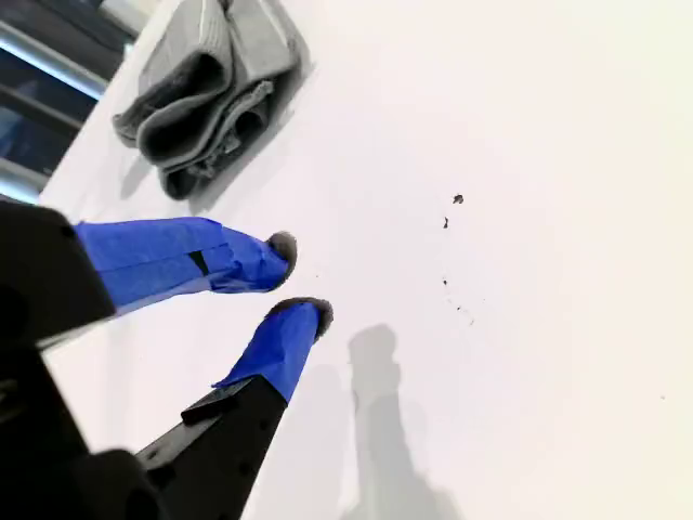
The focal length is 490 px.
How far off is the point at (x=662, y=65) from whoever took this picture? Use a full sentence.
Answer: Seen from the camera, the point at (x=662, y=65) lies at a depth of 5.2 inches.
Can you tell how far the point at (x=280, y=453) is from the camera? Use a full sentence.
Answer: The point at (x=280, y=453) appears at a camera distance of 7.1 inches.
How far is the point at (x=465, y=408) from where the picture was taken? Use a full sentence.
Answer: Relative to the camera, the point at (x=465, y=408) sits at a depth of 5.4 inches.
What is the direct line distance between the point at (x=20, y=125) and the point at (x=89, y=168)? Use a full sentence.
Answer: Between the point at (x=20, y=125) and the point at (x=89, y=168), the distance is 72.9 inches.
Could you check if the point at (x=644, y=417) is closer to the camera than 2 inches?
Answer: No.
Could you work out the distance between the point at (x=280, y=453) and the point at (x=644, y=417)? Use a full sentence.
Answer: In the real scene, the point at (x=280, y=453) and the point at (x=644, y=417) are separated by 4.8 inches, point to point.
